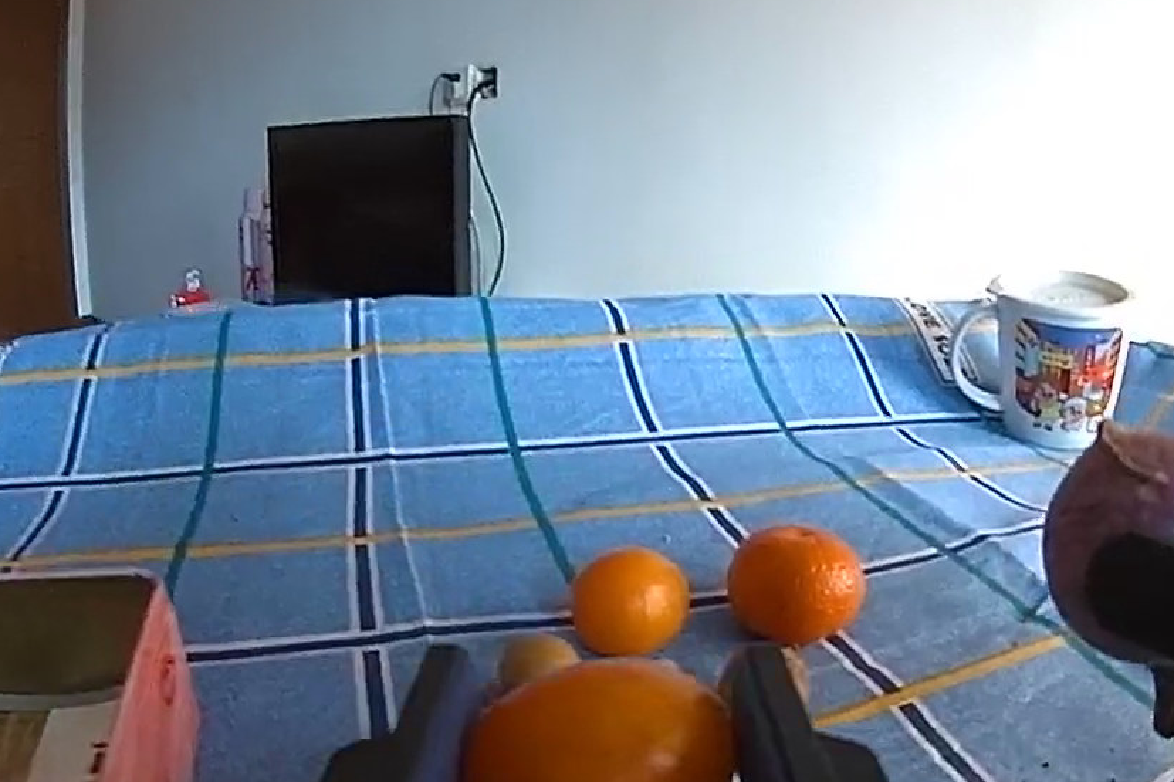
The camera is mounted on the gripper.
To pass between the dark wrinkled fruit at <1167, 487> and the orange at <797, 584> without going around either, which side of the orange at <797, 584> should the fingers skim past, left or right?
Right
If the photo were mistakenly rotated 180 degrees and then flipped top-to-bottom, which side of centre would the orange at <797, 584> be on, right or left?
Left
